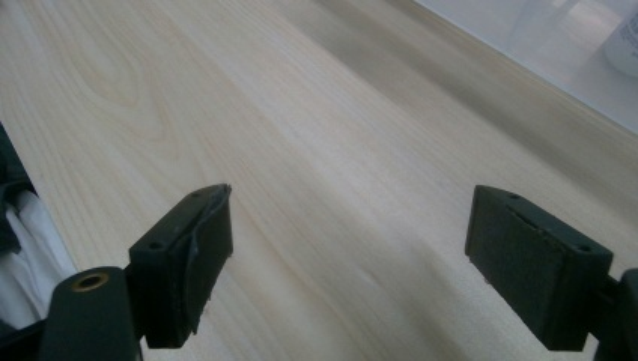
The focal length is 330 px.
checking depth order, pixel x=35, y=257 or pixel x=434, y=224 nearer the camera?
pixel x=434, y=224
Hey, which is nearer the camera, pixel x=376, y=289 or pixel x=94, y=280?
pixel x=94, y=280
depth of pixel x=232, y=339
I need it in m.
0.127 m
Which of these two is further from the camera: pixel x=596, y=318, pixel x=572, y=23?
pixel x=572, y=23
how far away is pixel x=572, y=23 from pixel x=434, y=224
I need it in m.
0.130 m
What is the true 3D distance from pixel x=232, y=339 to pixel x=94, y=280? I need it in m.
0.077 m
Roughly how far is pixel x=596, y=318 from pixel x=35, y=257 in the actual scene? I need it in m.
0.309 m
